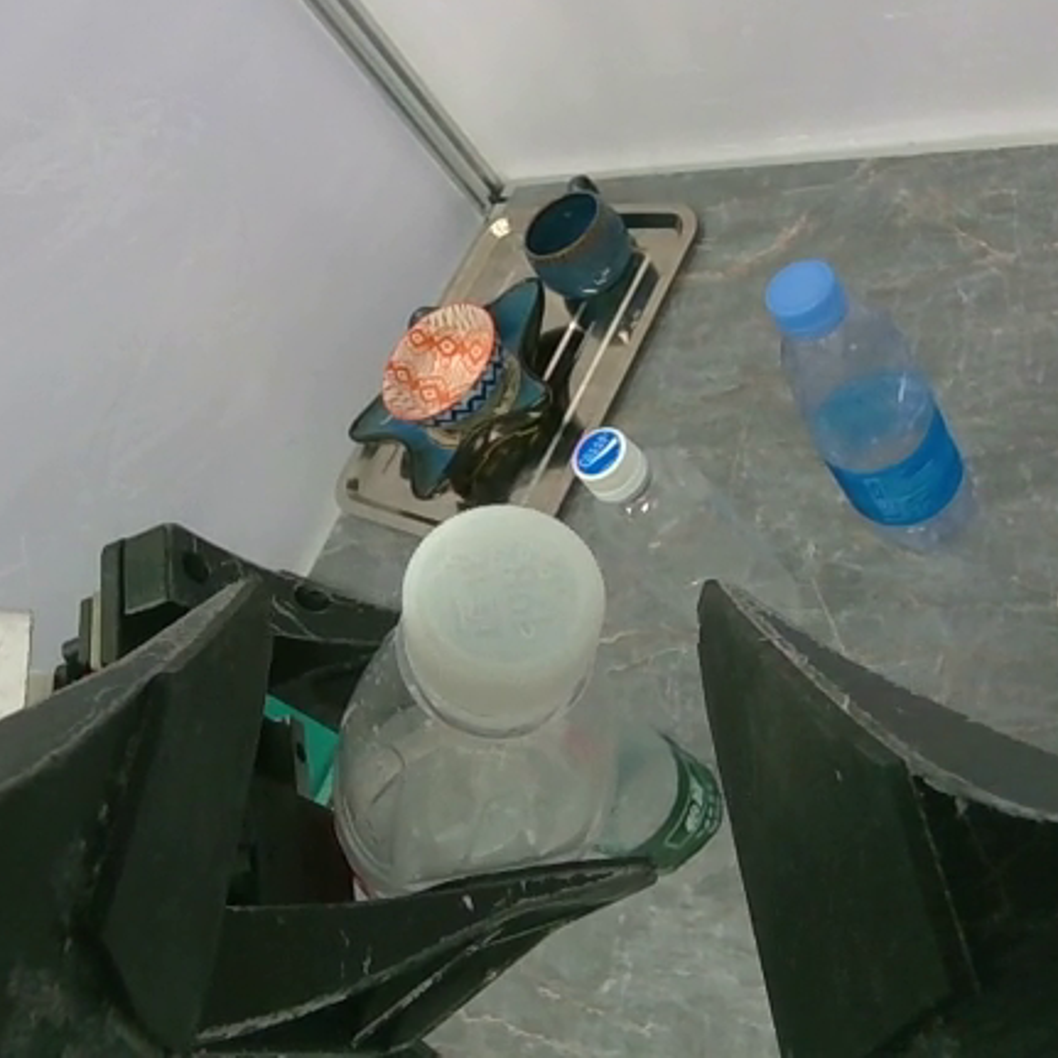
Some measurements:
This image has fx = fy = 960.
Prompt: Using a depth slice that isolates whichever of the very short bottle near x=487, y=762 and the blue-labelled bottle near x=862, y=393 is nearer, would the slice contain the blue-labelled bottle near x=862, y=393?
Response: no

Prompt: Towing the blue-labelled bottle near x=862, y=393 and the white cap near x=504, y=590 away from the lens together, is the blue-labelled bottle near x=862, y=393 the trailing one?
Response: no

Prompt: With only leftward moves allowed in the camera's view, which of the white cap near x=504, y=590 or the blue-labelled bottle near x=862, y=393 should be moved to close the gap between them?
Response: the blue-labelled bottle

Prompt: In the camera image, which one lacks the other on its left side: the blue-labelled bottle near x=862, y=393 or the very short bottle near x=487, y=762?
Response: the very short bottle

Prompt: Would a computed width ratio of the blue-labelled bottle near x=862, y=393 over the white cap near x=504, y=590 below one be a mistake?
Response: yes

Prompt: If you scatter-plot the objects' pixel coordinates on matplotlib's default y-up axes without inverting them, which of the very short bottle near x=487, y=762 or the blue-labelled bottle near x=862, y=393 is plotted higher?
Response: the very short bottle

